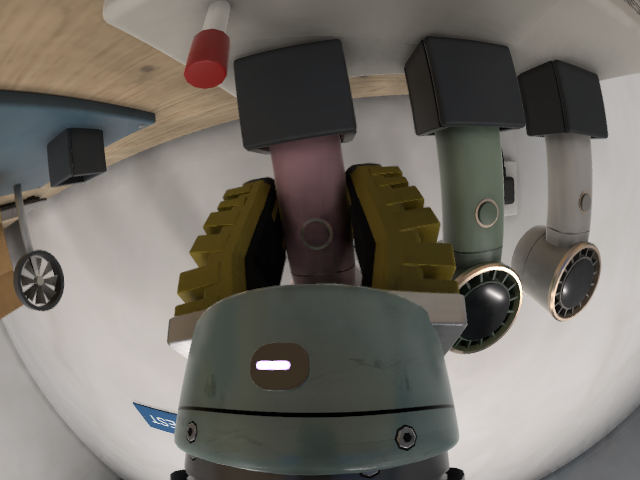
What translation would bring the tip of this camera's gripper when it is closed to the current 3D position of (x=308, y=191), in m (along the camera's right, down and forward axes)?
(-0.002, -0.007, -0.015)

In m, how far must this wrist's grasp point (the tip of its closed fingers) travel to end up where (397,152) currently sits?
0.253

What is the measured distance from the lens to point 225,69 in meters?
0.044

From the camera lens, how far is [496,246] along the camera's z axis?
10.4 centimetres

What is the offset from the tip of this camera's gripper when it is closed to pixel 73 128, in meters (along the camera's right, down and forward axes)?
(-0.193, -0.076, 0.007)

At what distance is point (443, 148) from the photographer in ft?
0.339

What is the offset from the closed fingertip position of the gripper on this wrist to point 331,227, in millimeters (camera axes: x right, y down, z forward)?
(7, 8, -12)

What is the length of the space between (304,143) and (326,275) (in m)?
0.056

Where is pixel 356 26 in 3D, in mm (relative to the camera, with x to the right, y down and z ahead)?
(13, -77, 70)

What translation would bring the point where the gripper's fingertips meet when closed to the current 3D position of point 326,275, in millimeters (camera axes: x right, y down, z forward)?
(5, 28, -6)

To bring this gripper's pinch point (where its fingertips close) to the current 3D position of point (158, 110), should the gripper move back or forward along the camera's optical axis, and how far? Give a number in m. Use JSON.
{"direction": "forward", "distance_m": 0.080}

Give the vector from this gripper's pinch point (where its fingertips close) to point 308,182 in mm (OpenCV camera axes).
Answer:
(-2, -10, -16)

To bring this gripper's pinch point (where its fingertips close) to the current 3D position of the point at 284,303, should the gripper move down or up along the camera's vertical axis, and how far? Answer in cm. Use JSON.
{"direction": "down", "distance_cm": 2.4}

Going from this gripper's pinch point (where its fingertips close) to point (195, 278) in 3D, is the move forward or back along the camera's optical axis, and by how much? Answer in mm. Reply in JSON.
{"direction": "back", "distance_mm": 42}

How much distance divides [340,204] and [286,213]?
23 mm

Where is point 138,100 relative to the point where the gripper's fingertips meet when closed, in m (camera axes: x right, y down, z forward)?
(-0.150, -0.104, 0.040)

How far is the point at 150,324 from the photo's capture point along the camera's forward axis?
0.431 metres

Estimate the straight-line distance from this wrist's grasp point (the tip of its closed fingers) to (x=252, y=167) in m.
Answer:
0.255

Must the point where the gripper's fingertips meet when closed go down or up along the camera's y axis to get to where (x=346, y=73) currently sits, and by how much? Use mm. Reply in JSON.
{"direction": "up", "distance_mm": 49}

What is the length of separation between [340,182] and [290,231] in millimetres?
29
